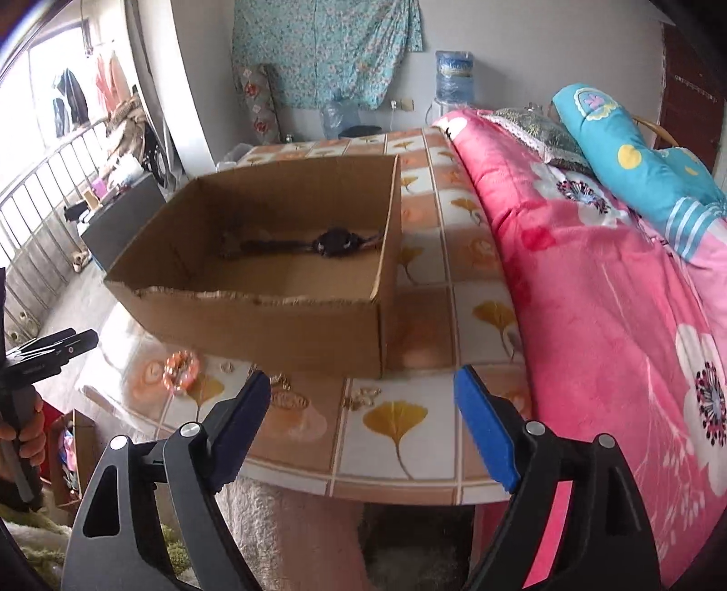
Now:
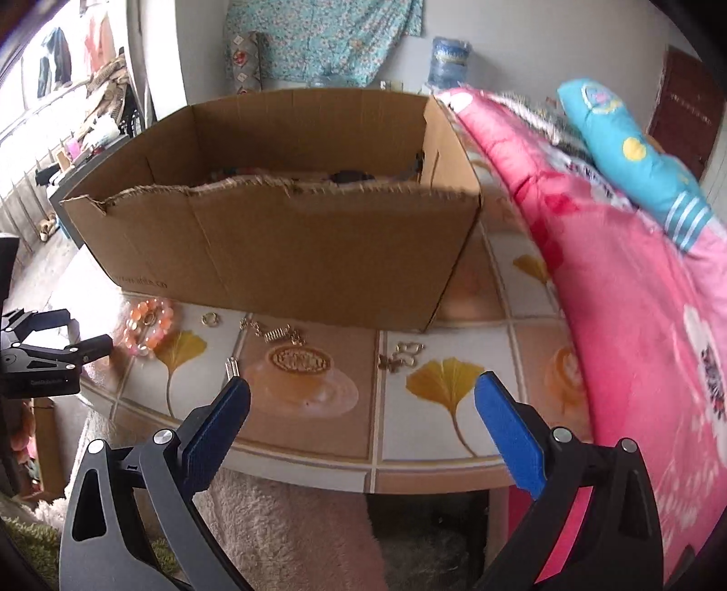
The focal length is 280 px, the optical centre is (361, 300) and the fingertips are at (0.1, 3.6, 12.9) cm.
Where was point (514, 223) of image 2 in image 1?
[482, 268]
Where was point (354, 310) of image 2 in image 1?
[323, 365]
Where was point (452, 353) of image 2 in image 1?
[402, 396]
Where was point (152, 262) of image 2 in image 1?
[178, 329]
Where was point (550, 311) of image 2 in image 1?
[503, 357]
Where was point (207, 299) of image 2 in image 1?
[222, 352]
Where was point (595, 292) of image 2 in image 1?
[558, 332]
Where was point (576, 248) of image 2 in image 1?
[545, 287]
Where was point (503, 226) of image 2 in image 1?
[469, 273]
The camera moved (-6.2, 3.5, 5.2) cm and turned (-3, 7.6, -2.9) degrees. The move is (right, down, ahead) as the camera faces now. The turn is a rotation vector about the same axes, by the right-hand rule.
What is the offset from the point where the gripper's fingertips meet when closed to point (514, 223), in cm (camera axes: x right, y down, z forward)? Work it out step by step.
Same point in image 1: (482, 268)
Lens distortion: too large to triangulate
Depth ~ 25.7 cm
Right of the camera ~ 16.3 cm
Down from the camera ~ -8.2 cm
From the fingertips = (right, down, depth) - fingertips = (16.3, -8.2, 25.7) - (0.1, 3.6, 12.9) = (16.2, -11.8, 12.8) cm
Is that point where the fingertips would close? no
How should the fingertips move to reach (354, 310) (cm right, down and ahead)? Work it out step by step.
Same point in image 1: (323, 365)
Lens distortion: small
Without the rotation = (323, 365) rotated by (3, -7.6, 2.9) degrees = (282, 348)
Disparity in x = 282 - 354 = -72 px
Pixels from centre = 282 - 361 = -79 px
Depth = (focal length * move right - pixels from centre * move ahead) / disparity = (280 * (-6.2) - (-79) * 5.2) / (-72) = (-1736 - (-410.8)) / (-72) = -1325.2 / (-72) = 18.4 cm
Right of the camera = (x - centre x) * depth / focal length = (354 - 361) * 18.4 / 280 = -0.5 cm
Down from the camera = (y - centre y) * depth / focal length = (310 - 300) * 18.4 / 280 = 0.7 cm
From the fingertips = (right, down, depth) - fingertips = (-0.5, 0.7, 18.4) - (0.1, 3.6, 12.9) = (-0.6, -2.9, 5.5) cm
Is that point where the fingertips would close? no
